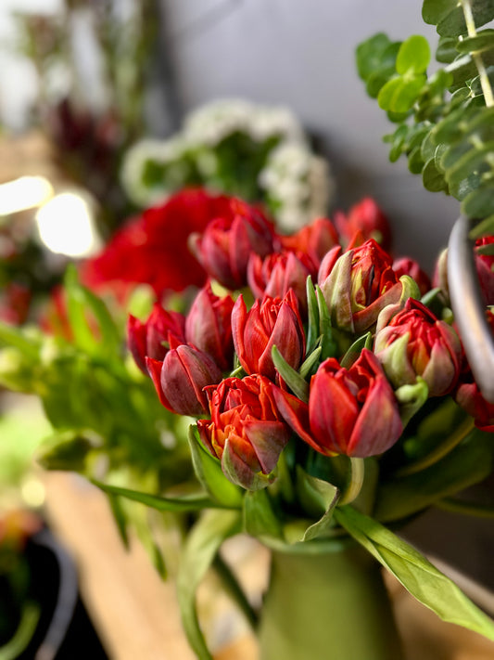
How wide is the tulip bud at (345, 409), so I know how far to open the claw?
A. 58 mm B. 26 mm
A.

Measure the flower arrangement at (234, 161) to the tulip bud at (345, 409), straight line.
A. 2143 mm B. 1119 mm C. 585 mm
C.

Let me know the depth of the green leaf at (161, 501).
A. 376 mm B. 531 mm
B.

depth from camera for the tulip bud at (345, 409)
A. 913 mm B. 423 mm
B.

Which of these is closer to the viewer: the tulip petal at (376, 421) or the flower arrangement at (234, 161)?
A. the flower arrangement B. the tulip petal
B.

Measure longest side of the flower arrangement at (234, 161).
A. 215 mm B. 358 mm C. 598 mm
A.

